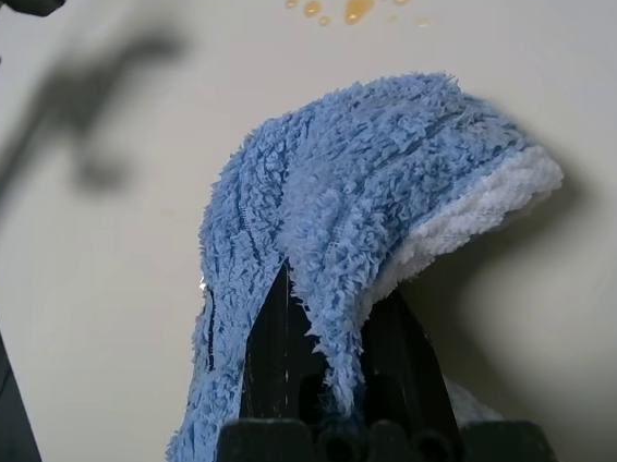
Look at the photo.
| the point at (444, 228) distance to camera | 9 cm |
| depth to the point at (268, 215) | 11 cm |
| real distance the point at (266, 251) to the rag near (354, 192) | 3 cm |
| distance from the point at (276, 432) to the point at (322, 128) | 7 cm |
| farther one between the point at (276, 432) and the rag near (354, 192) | the rag near (354, 192) |
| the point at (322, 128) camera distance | 11 cm |
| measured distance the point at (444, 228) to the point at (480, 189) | 1 cm |
